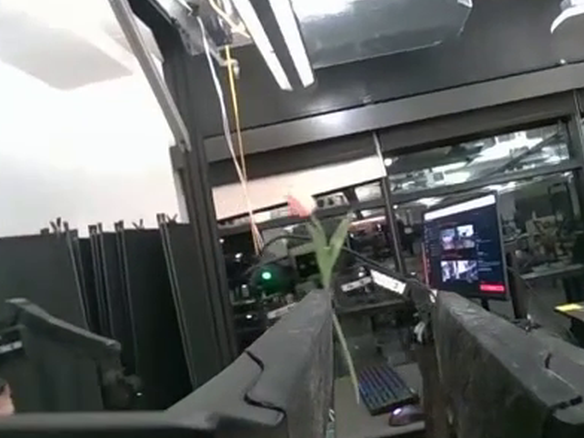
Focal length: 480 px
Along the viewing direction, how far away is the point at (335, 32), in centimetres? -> 314.9 cm
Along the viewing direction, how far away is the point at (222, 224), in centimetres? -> 365.8 cm
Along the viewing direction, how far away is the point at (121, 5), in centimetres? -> 74.8 cm
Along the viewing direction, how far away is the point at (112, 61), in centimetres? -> 344.6 cm
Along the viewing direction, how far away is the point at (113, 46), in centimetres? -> 335.1 cm
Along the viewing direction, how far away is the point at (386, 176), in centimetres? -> 368.5 cm
